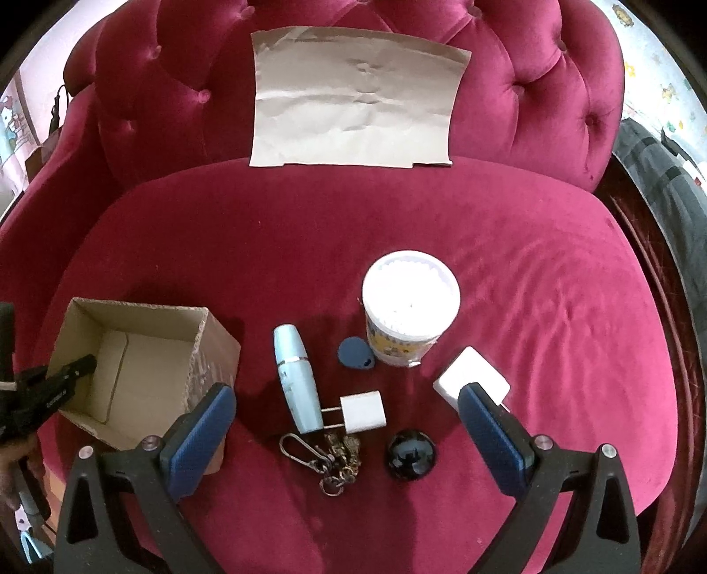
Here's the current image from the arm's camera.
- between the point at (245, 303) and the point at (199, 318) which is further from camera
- The point at (245, 303)
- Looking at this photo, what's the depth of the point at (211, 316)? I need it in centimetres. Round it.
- 17 cm
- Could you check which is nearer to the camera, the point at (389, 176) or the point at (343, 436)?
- The point at (343, 436)
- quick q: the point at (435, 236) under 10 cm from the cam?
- No
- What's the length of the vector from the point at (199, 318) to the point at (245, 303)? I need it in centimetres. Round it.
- 8 cm
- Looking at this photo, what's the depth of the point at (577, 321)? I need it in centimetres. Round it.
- 23 cm
